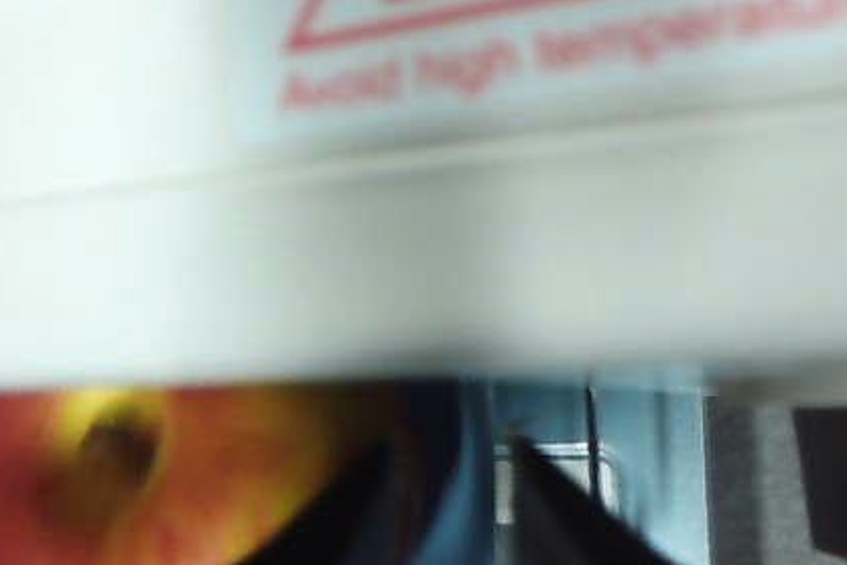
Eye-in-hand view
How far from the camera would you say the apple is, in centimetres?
It's 12.8 centimetres away.

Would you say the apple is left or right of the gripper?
Left, judging by the image.

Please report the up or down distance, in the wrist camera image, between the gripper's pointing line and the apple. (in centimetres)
About 0.3 centimetres down.

